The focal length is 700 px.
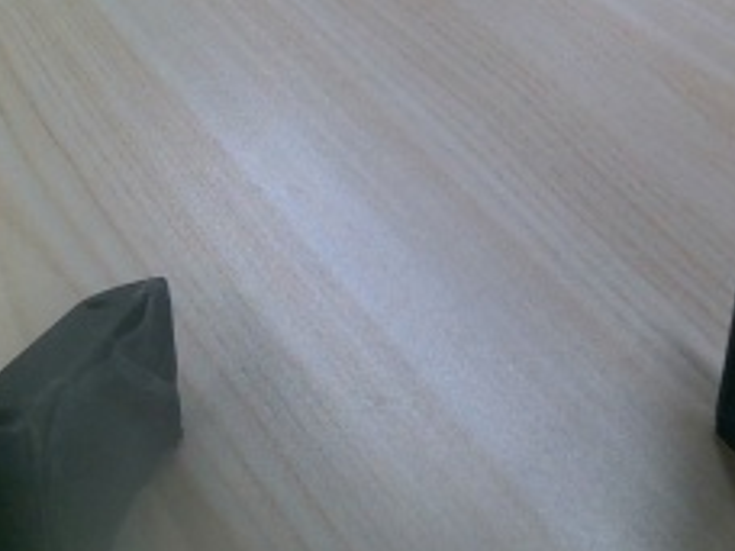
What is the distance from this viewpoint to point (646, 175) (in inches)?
4.88

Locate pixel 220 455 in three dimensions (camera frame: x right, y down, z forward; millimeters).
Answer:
(-21, 26, 103)

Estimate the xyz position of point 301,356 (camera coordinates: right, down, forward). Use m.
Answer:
(-0.010, 0.013, 0.110)

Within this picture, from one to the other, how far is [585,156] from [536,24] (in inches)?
1.37

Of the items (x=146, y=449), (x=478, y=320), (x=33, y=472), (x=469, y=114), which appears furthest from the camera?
(x=469, y=114)

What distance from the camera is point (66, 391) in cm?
6.7

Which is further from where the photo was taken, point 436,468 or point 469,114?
point 469,114

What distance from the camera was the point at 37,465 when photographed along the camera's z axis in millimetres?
62

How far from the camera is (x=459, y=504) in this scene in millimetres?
98

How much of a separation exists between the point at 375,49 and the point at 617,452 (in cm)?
8.9

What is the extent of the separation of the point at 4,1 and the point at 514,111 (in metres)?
0.110

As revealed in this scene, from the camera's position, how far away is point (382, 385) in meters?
0.107

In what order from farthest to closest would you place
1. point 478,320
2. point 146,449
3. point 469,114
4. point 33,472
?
1. point 469,114
2. point 478,320
3. point 146,449
4. point 33,472

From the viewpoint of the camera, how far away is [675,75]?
0.443ft

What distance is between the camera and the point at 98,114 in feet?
0.443

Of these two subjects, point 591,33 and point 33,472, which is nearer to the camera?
point 33,472

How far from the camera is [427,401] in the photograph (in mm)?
106

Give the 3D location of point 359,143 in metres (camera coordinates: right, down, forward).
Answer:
(-0.001, -0.024, 0.130)

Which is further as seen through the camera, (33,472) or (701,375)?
(701,375)

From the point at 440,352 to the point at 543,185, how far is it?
0.037 metres

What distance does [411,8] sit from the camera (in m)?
0.146

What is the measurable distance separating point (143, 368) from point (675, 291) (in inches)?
3.24

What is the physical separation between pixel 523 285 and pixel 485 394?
2.0 cm
